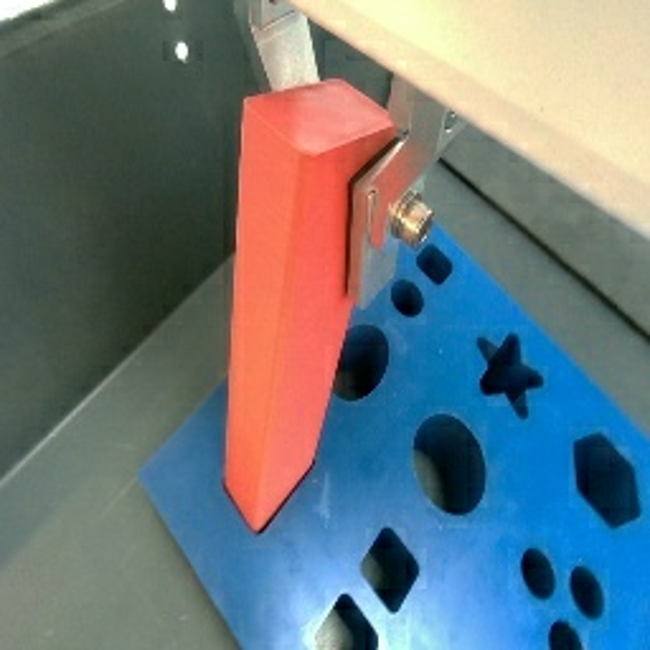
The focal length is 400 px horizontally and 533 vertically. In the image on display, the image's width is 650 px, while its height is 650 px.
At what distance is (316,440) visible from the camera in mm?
187

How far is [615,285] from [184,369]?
1.190ft

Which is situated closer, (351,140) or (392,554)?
(351,140)

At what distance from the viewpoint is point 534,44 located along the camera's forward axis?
6.2 cm

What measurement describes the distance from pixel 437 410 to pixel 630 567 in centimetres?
11.4

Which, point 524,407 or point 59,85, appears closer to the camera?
point 59,85

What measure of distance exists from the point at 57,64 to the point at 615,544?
0.332 m

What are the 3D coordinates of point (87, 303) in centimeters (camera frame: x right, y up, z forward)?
(-13.3, 0.9, 22.8)

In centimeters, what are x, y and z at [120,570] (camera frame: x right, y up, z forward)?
(-10.8, -10.1, 21.5)

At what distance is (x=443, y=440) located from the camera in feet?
0.793

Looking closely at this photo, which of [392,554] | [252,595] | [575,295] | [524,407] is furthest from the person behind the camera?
[575,295]

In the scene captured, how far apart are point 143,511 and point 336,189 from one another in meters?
0.193

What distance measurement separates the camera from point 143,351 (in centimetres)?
26.6

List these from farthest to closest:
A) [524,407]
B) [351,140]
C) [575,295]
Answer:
[575,295]
[524,407]
[351,140]

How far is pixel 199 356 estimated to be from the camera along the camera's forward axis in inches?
10.65

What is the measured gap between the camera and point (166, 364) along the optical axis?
265 mm

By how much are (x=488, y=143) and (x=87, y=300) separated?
348 millimetres

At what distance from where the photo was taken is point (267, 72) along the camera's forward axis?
117 mm

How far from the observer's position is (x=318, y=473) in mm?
201

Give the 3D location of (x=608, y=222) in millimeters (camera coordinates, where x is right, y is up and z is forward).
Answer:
(253, 67, 341)

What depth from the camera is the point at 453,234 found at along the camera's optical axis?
1.170 feet

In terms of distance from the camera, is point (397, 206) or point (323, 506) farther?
point (323, 506)

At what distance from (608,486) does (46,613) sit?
32.5 cm
